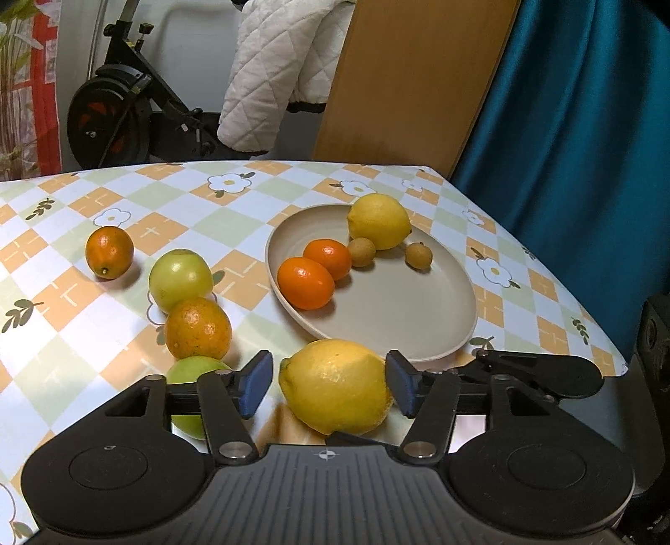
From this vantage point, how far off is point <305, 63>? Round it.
25 inches
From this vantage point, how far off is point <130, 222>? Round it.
11 inches
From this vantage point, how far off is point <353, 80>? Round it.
21 inches
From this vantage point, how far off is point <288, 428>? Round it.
7 inches
